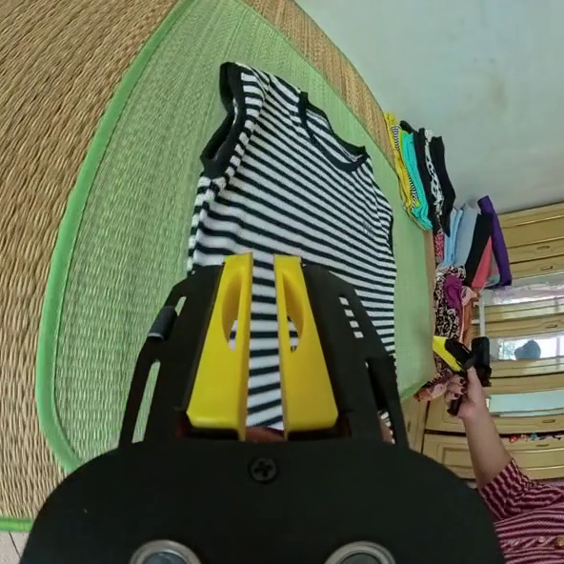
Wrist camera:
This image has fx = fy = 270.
| deeper of the point at <398, 158> and the point at <358, 231> | The point at <398, 158>. |
| deeper of the point at <56, 166> and the point at <307, 36> | The point at <307, 36>. |
| deeper of the point at <441, 236> and the point at <37, 292> | The point at <441, 236>. |
| the point at <52, 397> z-depth | 0.155 metres. |
| range the point at <358, 231> to the point at <37, 292> | 0.617 metres. |
| 3D distance between the point at <441, 236> and the point at <398, 158> | 0.730 metres. |
